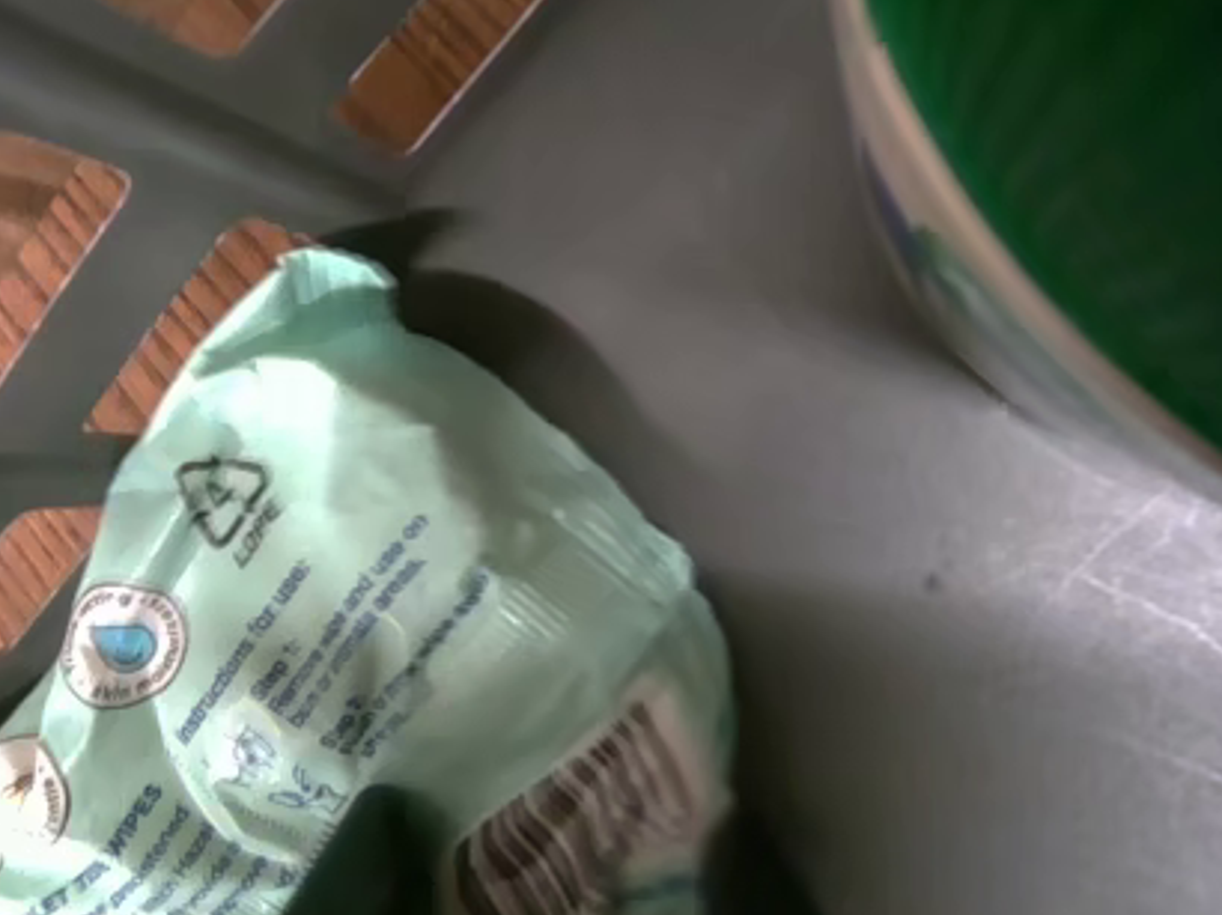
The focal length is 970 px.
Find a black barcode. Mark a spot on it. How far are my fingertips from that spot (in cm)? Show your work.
Where the fingertips would meet: pixel (494, 828), depth ≈ 9.5 cm
Black barcode: pixel (543, 856), depth ≈ 8.3 cm
Forward = object depth − fingertip depth = 8.3 − 9.5 = -1.2 cm
Right of the fingertips ≈ 0.4 cm
Down from the fingertips ≈ -0.2 cm
Total distance = √(forward² + right² + down²) = √((-1.2)² + 0.4² + (-0.2)²) = 1.3 cm
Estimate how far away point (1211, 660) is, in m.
0.08
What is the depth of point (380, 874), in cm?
7.0
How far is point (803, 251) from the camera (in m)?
0.09
